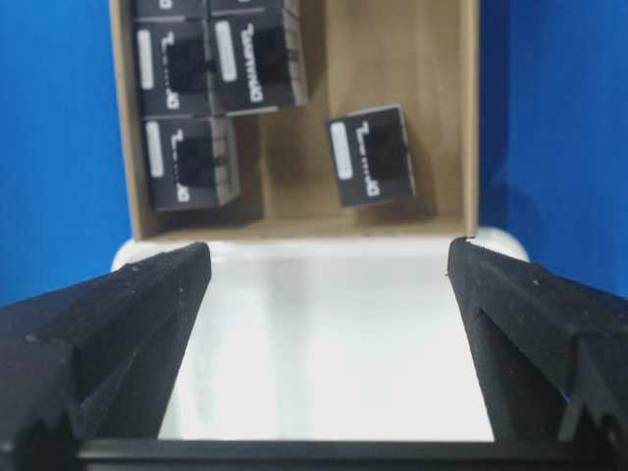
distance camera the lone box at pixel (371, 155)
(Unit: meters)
0.404

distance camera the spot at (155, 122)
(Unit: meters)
0.417

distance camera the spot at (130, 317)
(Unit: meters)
0.110

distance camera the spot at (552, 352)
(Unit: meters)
0.099

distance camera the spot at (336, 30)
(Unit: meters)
0.440

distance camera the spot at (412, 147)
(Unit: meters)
0.450

